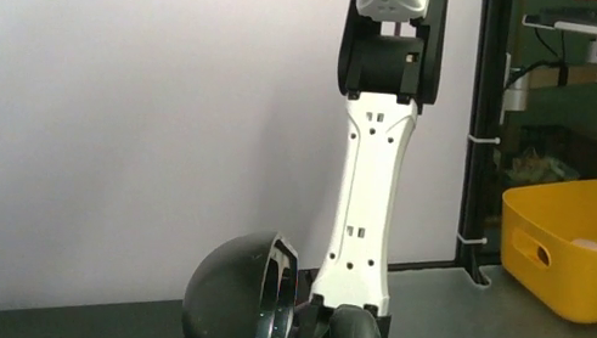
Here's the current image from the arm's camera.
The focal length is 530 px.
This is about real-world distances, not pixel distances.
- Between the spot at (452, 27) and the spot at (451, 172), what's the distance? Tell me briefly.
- Around 21 cm, point to point.
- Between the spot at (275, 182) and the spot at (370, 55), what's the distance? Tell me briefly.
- Around 33 cm, point to point.
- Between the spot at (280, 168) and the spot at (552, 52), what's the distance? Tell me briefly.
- Around 42 cm, point to point.
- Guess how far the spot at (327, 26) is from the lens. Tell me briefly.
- Maybe 70 cm.
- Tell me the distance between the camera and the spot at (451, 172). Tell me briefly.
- 78 cm.
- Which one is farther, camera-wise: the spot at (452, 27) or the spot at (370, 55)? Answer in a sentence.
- That would be the spot at (452, 27).
